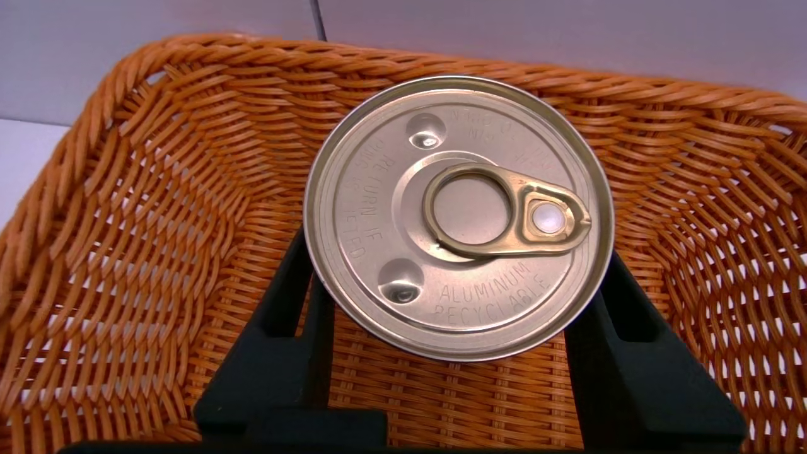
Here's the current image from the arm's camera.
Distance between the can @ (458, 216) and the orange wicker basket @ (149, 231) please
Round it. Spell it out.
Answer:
fifteen centimetres
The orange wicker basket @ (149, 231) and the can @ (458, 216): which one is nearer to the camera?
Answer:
the can
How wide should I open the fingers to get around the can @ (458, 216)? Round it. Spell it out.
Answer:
seven centimetres
